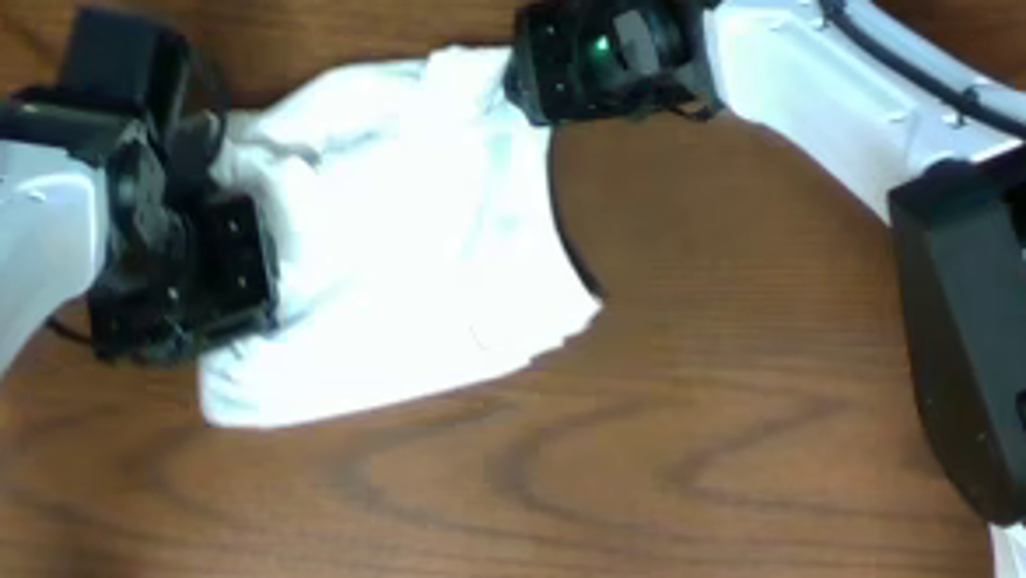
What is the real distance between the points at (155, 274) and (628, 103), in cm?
28.4
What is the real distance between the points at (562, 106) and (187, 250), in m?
0.223
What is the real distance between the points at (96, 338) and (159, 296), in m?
0.073
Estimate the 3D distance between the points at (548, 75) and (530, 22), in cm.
3.0
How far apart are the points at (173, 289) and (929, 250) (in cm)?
38.6
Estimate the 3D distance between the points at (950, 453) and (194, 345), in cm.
39.6
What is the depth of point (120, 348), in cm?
82.2
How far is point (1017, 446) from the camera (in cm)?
52.2
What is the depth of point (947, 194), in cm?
52.3
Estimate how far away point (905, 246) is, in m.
0.540
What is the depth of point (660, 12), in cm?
71.7
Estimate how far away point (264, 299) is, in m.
0.801
